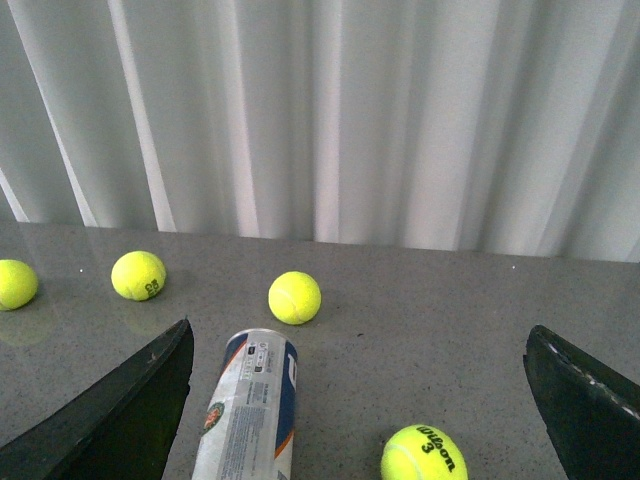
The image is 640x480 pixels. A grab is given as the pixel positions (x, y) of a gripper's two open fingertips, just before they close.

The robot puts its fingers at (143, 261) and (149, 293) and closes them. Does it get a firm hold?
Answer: Yes

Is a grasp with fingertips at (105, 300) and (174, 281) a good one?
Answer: No

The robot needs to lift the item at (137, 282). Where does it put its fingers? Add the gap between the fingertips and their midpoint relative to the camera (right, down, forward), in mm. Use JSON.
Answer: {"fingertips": [[109, 276], [168, 278]], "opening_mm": 85, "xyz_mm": [-254, 46, 556]}

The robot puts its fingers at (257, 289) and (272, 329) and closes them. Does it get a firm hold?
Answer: No

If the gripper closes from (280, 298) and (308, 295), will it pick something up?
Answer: No

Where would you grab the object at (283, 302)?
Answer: [[265, 309], [325, 294]]

